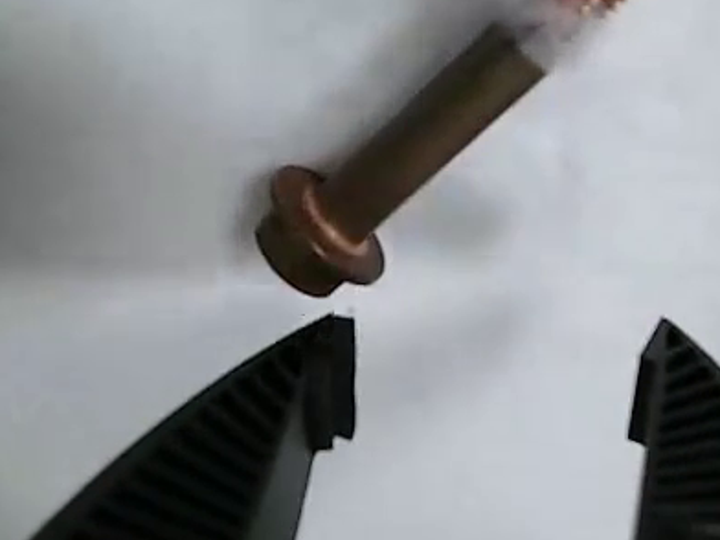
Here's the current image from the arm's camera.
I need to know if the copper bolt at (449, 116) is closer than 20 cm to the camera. Yep.
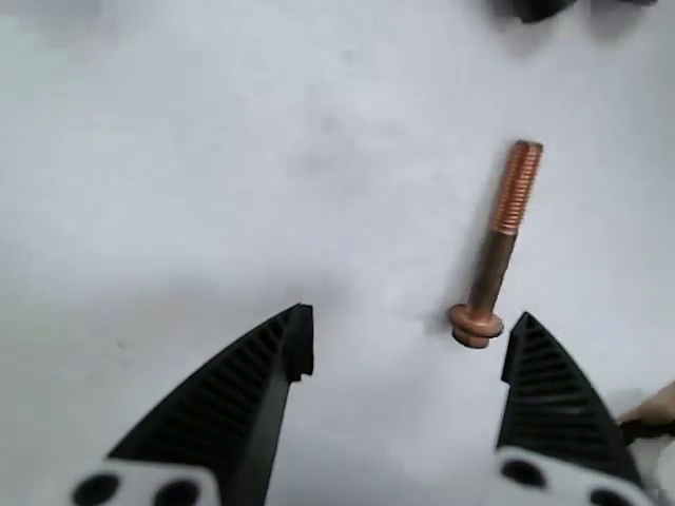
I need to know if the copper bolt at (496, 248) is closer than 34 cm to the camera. Yep.
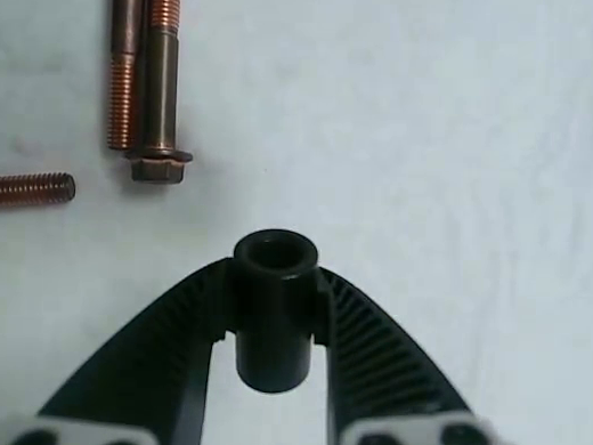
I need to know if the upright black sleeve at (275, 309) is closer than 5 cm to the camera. Nope.
